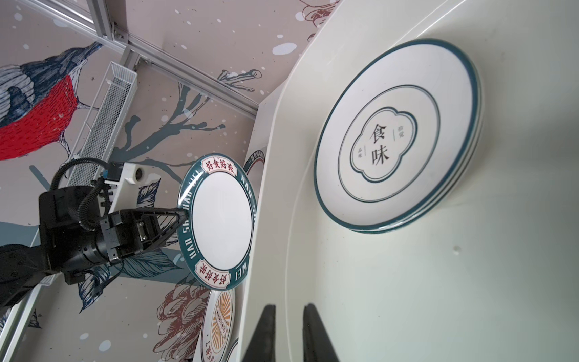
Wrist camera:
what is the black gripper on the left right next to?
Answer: a plate with a patterned rim
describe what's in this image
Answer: A tilted view of a white container with round plates in it, with a black robotic gripper by another plate and a mural wall behind.
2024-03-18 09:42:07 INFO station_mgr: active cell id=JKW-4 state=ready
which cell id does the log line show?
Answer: JKW-4
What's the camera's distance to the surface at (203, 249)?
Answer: Around 346 mm.
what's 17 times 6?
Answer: 102
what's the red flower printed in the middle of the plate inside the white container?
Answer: It's not a red flower, the middle has dark Chinese characters in a scalloped outline.
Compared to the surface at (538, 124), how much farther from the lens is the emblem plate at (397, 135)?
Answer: Around 70 mm.
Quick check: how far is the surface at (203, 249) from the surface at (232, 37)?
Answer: Around 446 mm.
